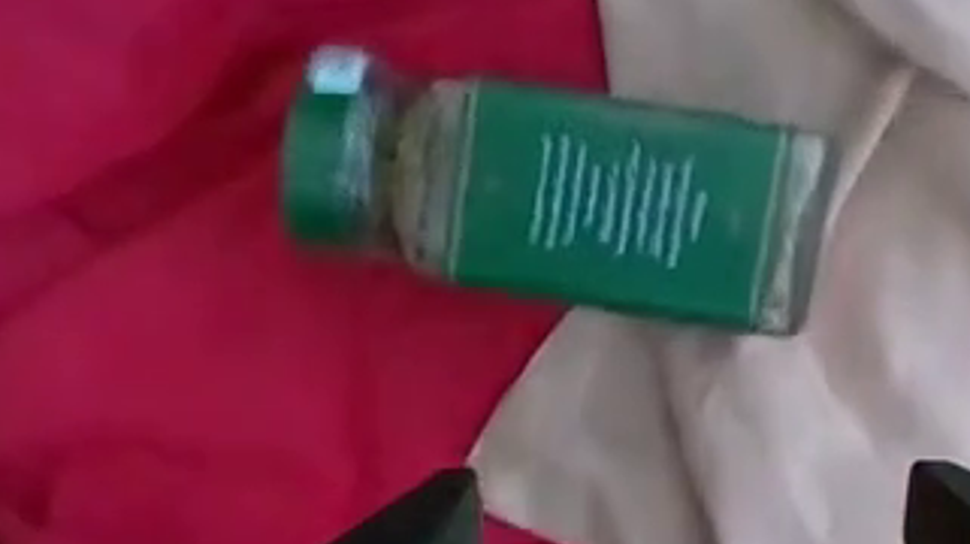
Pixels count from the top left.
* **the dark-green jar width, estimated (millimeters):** 41
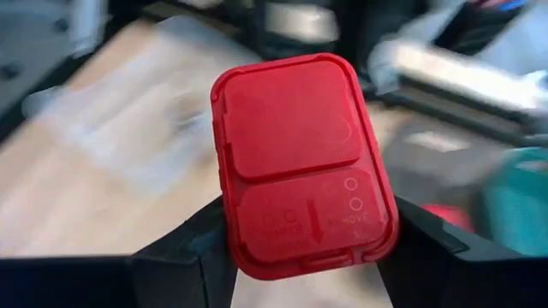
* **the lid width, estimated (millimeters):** 49
